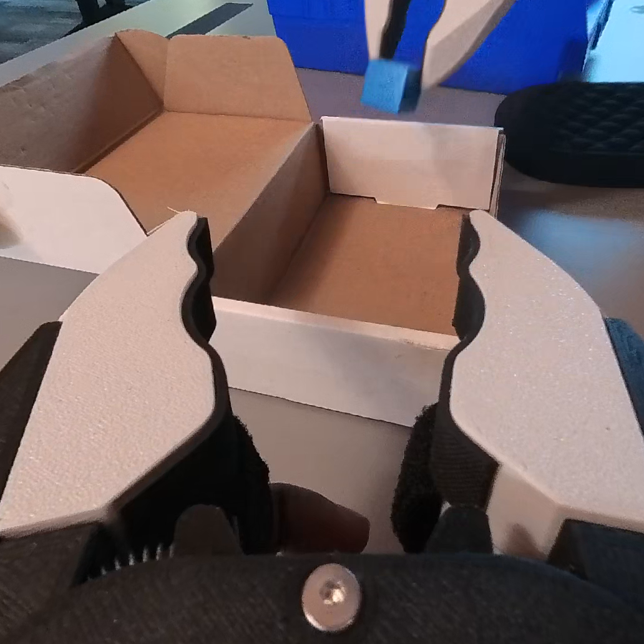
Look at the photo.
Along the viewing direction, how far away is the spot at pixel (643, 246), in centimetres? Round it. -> About 26 cm.
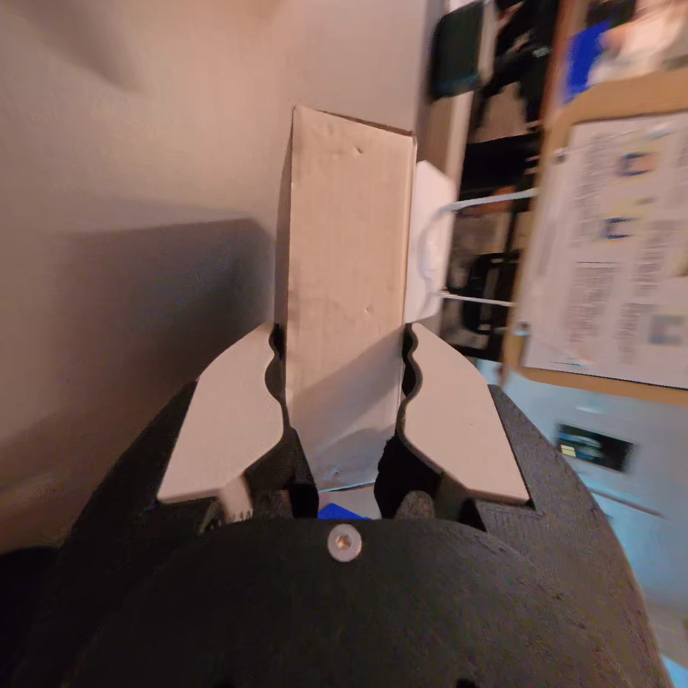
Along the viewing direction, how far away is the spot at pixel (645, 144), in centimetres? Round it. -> About 30 cm.
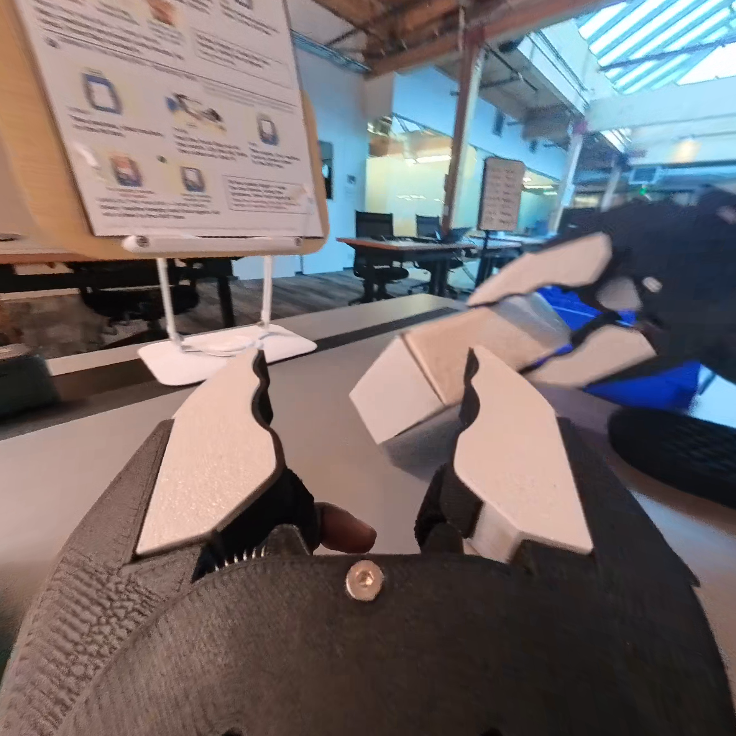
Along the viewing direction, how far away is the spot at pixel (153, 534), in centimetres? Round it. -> About 6 cm.
